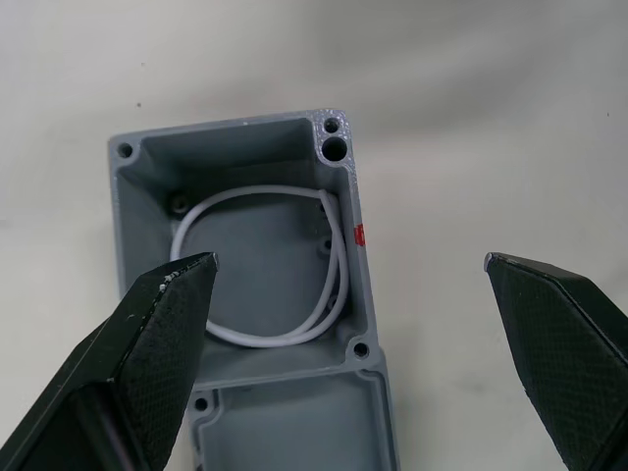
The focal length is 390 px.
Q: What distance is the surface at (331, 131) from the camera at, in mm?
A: It's 121 mm away.
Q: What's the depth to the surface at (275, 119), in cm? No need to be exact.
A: It's roughly 12 cm from the lens.
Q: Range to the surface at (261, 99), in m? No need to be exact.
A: Estimated at 0.16 m.
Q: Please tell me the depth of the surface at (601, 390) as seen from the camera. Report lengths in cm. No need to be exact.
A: That's 6 cm.
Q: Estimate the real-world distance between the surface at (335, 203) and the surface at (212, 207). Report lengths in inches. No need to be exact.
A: Looks like 2 in.
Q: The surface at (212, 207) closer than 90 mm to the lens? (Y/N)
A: N
